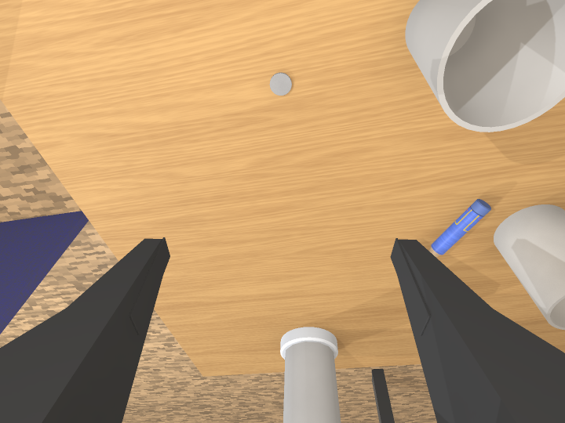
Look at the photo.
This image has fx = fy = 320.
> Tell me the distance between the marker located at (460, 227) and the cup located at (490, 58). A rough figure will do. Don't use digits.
eighteen centimetres
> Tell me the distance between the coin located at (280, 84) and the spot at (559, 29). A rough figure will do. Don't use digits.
seventeen centimetres
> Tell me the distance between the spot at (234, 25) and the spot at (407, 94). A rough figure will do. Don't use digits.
fifteen centimetres
